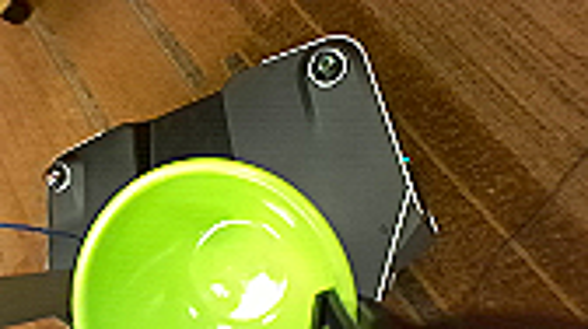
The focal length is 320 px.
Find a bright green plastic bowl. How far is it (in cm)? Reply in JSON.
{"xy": [211, 253], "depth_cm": 15.5}
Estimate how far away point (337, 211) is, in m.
0.41
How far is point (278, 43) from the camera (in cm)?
76.4
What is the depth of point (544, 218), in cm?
58.1
